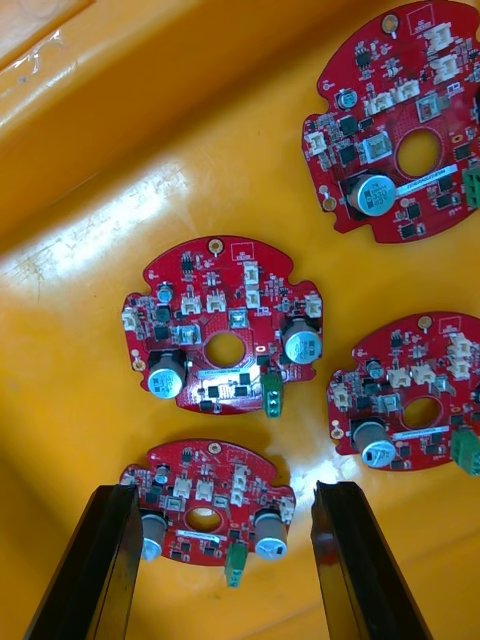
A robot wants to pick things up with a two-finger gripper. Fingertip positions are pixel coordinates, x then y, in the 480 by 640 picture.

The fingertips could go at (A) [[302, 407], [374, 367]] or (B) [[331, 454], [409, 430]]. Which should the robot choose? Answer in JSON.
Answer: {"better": "B", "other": "misses"}

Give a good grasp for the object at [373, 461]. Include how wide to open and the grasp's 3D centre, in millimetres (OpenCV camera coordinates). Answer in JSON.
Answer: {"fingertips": [[335, 456], [404, 417]], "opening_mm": 39, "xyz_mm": [68, 62, 192]}

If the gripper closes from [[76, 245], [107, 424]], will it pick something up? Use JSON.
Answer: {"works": false, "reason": "misses"}

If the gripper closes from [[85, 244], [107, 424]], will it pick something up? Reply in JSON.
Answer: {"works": false, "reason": "misses"}

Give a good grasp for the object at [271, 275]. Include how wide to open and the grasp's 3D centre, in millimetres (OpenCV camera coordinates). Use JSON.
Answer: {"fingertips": [[174, 402], [210, 219]], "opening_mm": 90, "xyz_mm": [-18, 3, 184]}

